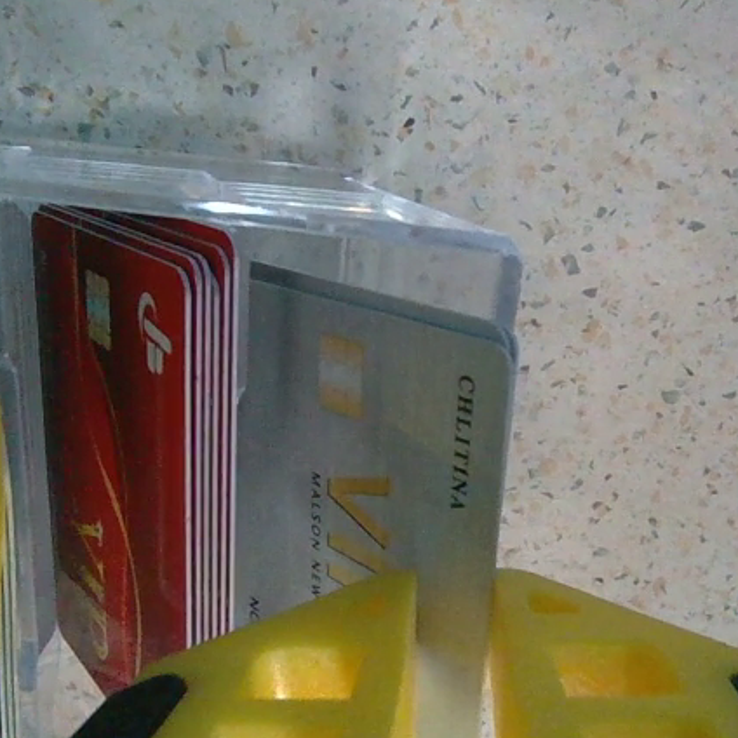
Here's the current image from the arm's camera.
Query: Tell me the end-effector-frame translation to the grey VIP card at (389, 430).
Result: 0.9 cm left / 2.3 cm up / 0.8 cm forward.
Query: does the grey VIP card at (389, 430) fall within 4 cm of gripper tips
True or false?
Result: True.
